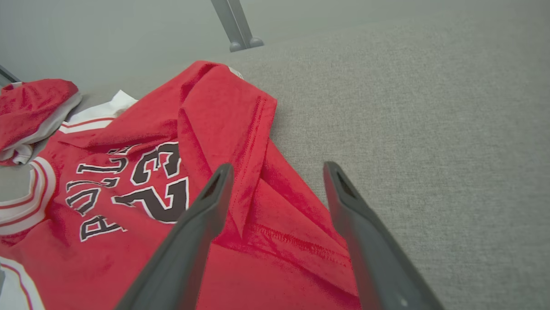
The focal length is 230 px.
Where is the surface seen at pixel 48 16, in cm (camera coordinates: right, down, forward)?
(-72.0, -43.9, 65.2)

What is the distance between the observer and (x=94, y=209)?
0.687 ft

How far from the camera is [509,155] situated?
163 mm

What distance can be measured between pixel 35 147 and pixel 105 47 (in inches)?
20.70

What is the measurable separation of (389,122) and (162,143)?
232 millimetres

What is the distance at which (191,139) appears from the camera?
20.3 centimetres

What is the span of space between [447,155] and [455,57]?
5.04 inches

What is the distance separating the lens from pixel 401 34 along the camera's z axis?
0.278 meters

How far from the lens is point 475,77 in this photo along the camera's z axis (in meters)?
0.210

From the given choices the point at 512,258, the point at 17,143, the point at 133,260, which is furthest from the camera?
the point at 17,143

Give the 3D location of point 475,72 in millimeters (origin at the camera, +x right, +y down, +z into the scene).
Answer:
(193, -80, 213)

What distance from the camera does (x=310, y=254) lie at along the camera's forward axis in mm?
151

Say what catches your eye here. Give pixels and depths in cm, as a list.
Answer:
- folded hem [273, 226]: 16.6 cm

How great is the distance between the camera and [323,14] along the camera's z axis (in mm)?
580

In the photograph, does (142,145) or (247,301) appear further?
(142,145)

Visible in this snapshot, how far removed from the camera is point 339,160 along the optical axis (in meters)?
0.196

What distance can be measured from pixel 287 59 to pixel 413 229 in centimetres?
25.5

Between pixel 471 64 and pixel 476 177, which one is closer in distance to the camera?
pixel 476 177
